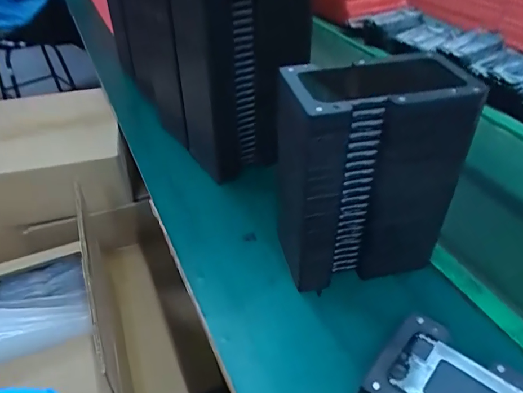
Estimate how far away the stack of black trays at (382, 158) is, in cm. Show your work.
Endpoints: (384, 59), (384, 275)
Actual size: about 25.9 cm
Apparent size = 275 - 59 = 216 px
Focal length: about 420 px
Distance = focal length * actual size / apparent size = 420 * 25.9 / 216 = 50.4 cm
